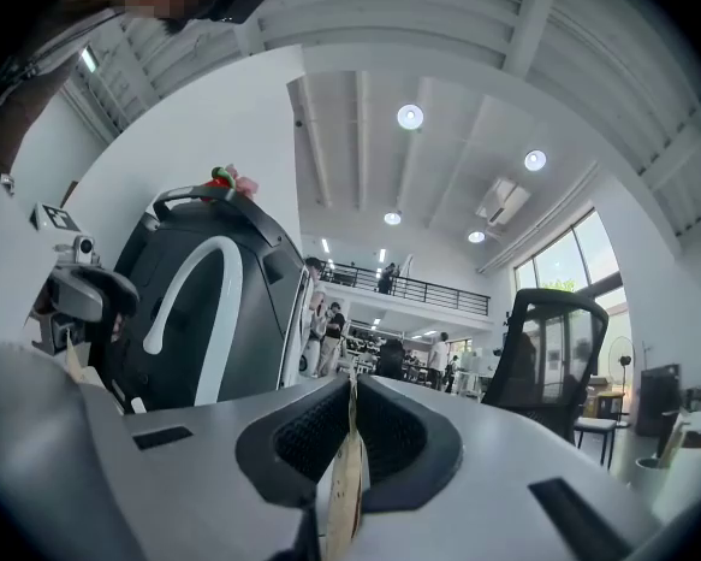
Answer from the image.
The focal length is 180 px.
**Question:** Tell me the distance from the viewpoint to pixel (407, 136). In centimetres, please. A rough figure will do. Don't use digits.
**Answer:** four hundred seven centimetres

**Question:** Let me know the depth of pixel (462, 365). In centimetres, please. A rough figure will do. Don't use digits.
**Answer:** five hundred thirty-nine centimetres

**Question:** Need to know the nearer one: pixel (354, 247) or pixel (444, 166).
**Answer:** pixel (444, 166)

**Question:** which of pixel (301, 139) and pixel (465, 270) does the camera see from farther away
**Answer:** pixel (465, 270)

**Question:** camera to pixel (505, 288) distance pls
In centimetres, please. A rough figure will do. Don't use digits.
**Answer:** five hundred centimetres

**Question:** Tell me the distance between pixel (444, 166) and pixel (301, 139). In centimetres, please. A rough figure will do. Don't use digits.
**Answer:** four hundred thirty-one centimetres

